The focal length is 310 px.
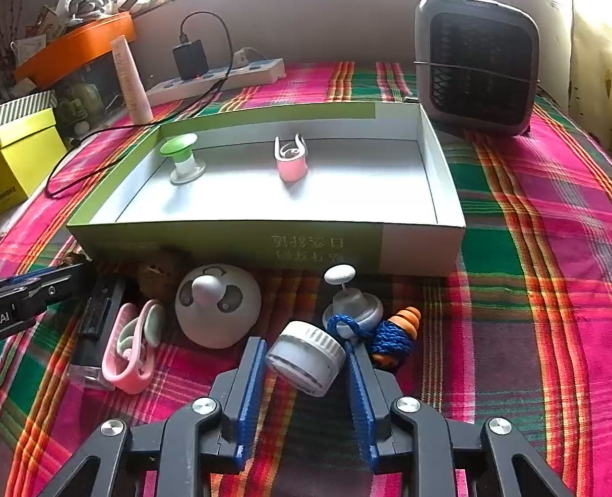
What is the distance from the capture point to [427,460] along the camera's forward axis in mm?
54

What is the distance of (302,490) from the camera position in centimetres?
8.9

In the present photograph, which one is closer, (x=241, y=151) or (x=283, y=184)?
(x=283, y=184)

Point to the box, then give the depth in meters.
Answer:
(203, 243), 0.153 meters

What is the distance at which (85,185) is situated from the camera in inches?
11.41

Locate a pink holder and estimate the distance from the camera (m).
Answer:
(292, 160), 0.206 m

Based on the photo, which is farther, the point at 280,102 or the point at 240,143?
the point at 280,102

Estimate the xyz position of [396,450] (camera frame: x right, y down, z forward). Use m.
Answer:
(0.023, 0.049, 0.062)

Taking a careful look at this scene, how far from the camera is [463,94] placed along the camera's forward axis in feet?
0.75

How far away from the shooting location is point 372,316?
11.7 cm

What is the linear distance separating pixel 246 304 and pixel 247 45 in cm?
58.4

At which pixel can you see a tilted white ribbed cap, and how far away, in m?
(307,357), 0.103 m

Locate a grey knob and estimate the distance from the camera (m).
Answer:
(352, 306), 0.119 m

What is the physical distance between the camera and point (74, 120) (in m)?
0.47

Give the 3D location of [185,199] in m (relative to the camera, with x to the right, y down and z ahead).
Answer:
(-0.091, -0.039, 0.223)

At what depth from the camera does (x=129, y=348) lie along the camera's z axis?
123 millimetres

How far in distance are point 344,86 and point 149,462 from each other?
16.70 inches

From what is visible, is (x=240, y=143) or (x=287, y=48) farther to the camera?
(x=287, y=48)

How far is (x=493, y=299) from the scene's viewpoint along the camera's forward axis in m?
0.13

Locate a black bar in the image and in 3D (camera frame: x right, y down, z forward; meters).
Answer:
(100, 314), at (-0.106, 0.032, 0.132)

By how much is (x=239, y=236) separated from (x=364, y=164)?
120 millimetres

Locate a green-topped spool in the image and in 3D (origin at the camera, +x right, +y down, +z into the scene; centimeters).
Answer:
(181, 158), at (-10.0, -7.4, 22.9)

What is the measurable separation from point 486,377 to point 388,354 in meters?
0.05
